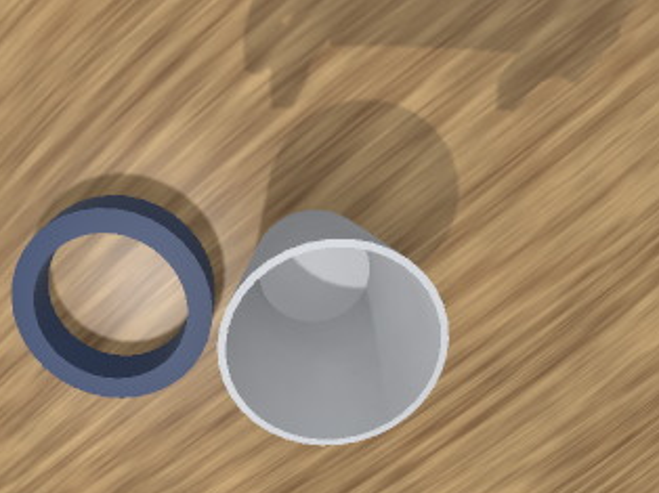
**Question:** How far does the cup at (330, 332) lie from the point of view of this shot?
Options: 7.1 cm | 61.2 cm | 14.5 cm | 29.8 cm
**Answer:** 29.8 cm

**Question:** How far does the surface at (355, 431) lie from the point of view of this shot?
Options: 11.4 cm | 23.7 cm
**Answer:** 23.7 cm

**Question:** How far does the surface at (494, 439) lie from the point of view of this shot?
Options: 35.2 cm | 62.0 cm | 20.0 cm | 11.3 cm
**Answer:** 35.2 cm

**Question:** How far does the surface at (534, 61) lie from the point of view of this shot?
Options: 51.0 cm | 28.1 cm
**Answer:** 28.1 cm

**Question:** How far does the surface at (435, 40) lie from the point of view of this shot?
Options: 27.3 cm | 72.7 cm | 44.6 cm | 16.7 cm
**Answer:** 27.3 cm

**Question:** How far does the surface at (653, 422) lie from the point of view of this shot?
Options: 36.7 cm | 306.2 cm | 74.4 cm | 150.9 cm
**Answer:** 36.7 cm

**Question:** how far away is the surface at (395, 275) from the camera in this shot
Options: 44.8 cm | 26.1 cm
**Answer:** 26.1 cm

